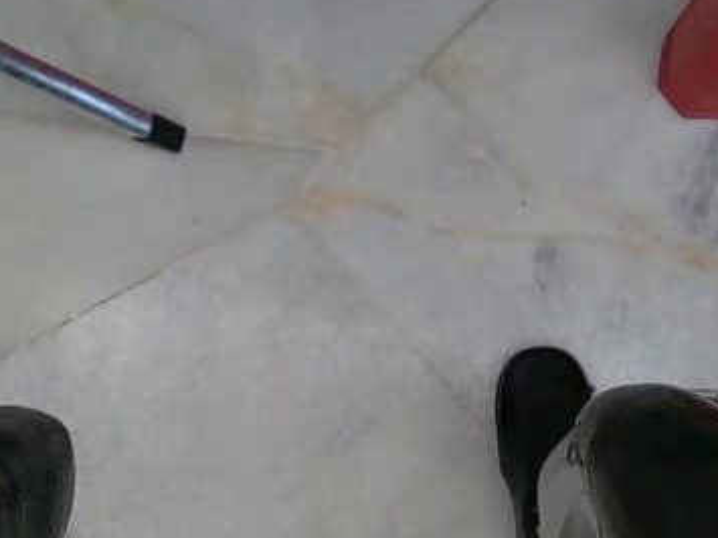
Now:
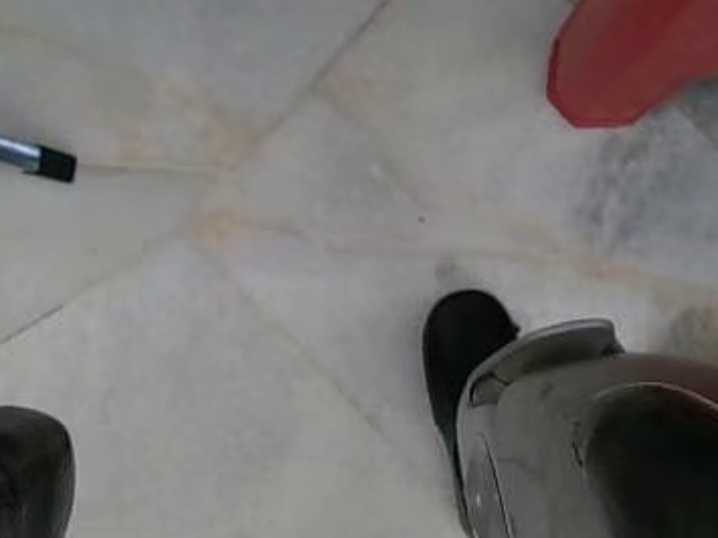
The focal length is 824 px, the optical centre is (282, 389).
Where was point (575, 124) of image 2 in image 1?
[684, 115]
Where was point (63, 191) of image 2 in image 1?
[171, 160]
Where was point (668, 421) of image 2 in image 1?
on the gripper
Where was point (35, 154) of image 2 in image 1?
[147, 121]
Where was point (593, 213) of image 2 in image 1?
[698, 203]
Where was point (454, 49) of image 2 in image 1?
[564, 39]
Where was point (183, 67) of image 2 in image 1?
[295, 46]
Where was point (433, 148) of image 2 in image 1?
[539, 134]
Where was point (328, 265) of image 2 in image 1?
[427, 244]
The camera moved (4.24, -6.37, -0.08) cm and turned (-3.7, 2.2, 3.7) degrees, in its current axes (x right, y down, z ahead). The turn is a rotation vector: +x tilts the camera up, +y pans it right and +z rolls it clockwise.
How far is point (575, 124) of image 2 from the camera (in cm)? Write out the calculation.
Same point in image 1: (684, 115)
Lens distortion: small
Without the rotation = (684, 115) rotated by (3.7, -2.2, -3.7) degrees = (635, 35)
Disparity in y = 35 − 124 = -89 px
Pixels from centre = 35 − 389 = -354 px
Depth = (focal length × move down − pixels from centre × move ahead) / disparity = (824 × (-6.37) − (-354) × (-0.08)) / (-89) = (-5248.88 − 28.32) / (-89) = -5277.2 / (-89) = 59.3 cm
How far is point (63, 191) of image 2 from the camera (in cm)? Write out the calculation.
Same point in image 1: (171, 160)
Lens distortion: small
Without the rotation = (171, 160) rotated by (3.7, -2.2, -3.7) degrees = (119, 109)
Disparity in y = 109 − 191 = -82 px
Pixels from centre = 109 − 389 = -280 px
Depth = (focal length × move down − pixels from centre × move ahead) / disparity = (824 × (-6.37) − (-280) × (-0.08)) / (-82) = (-5248.88 − 22.4) / (-82) = -5271.28 / (-82) = 64.3 cm
